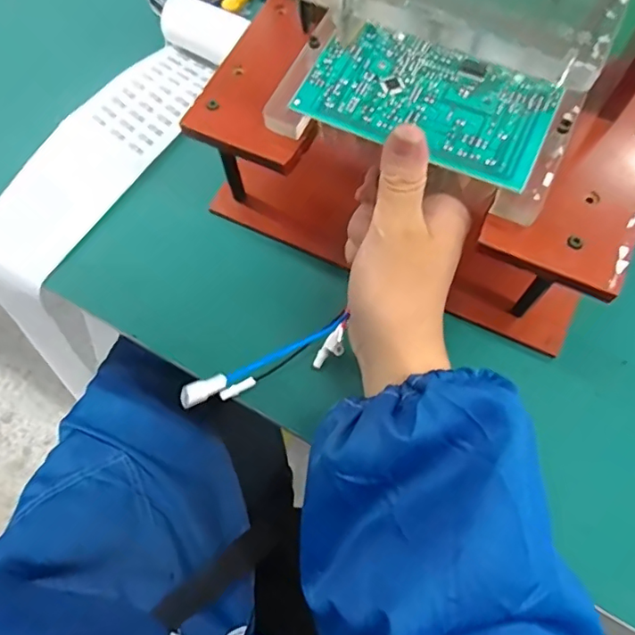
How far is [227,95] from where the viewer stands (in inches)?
12.34

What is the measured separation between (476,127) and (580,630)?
0.244m

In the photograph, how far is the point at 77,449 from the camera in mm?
491

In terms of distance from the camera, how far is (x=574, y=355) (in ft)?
1.136

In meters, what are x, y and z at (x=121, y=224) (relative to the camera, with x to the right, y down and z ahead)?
(-0.143, -0.068, 0.393)

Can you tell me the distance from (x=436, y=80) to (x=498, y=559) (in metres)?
0.236

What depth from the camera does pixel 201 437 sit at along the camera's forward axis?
1.580ft

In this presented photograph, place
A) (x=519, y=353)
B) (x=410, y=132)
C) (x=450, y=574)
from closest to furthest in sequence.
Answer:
(x=450, y=574), (x=410, y=132), (x=519, y=353)

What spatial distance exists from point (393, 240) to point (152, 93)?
26.3 centimetres

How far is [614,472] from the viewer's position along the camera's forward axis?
319 millimetres

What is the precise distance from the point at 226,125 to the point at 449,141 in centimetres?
12.3

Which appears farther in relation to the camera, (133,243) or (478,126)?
(133,243)

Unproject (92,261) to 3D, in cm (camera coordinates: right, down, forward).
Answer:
(-16.1, -4.0, 38.6)

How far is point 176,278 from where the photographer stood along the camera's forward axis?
402 mm

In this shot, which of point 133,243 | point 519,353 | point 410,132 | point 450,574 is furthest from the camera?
point 133,243

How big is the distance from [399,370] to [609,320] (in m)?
0.175

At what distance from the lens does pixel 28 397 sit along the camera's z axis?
1116 millimetres

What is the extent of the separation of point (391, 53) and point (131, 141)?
0.705 ft

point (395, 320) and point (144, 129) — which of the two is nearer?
point (395, 320)

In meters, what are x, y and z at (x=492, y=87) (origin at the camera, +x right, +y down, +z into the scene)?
(0.092, -0.121, 0.283)

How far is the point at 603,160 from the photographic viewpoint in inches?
11.34

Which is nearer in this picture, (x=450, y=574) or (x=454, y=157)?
(x=450, y=574)

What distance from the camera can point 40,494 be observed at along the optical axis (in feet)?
1.576
